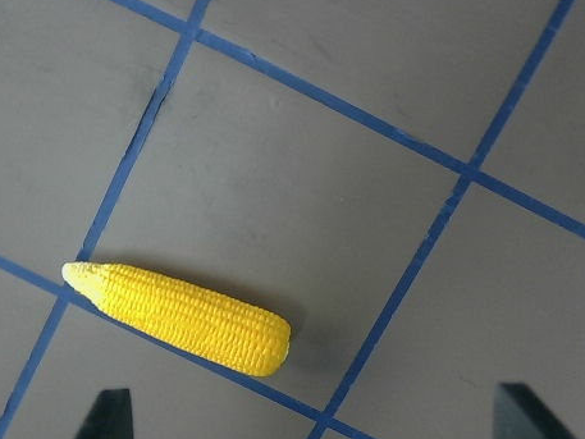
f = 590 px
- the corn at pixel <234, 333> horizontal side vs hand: left
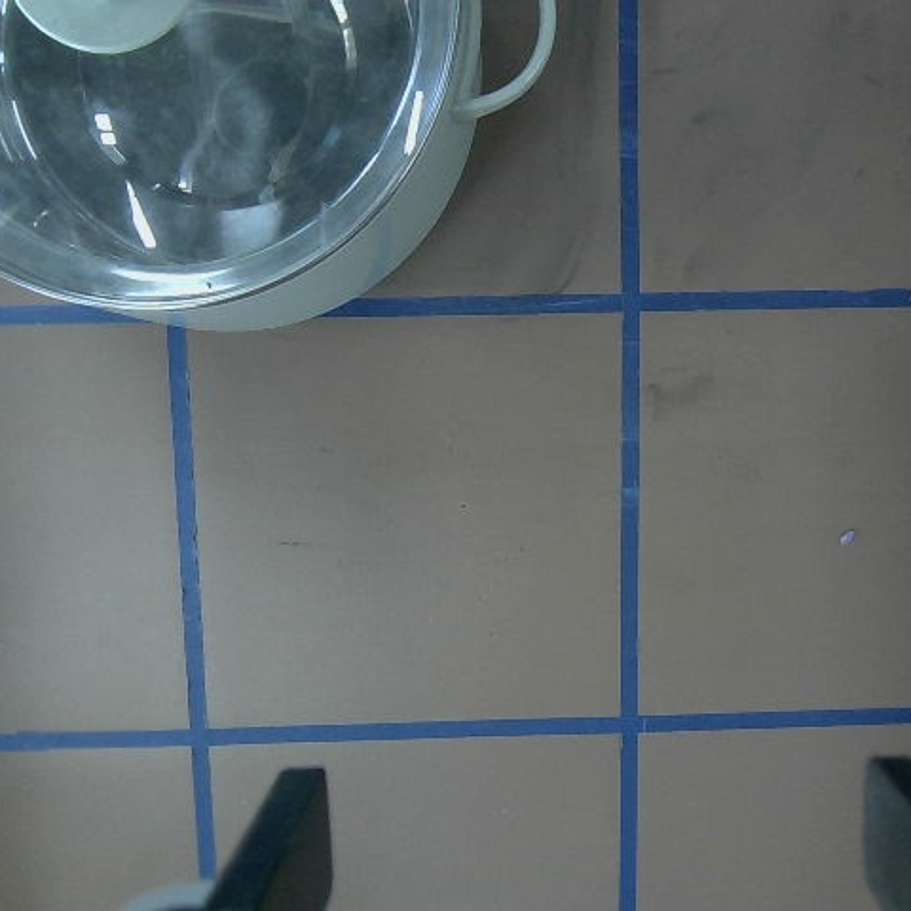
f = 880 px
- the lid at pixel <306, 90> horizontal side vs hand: left
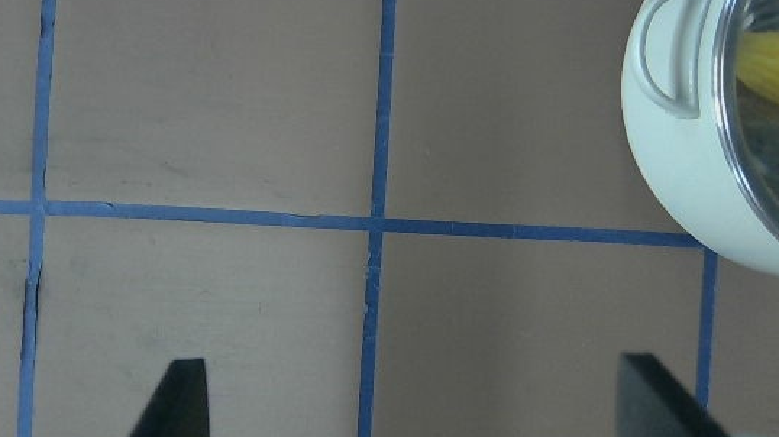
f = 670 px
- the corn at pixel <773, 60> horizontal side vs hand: right
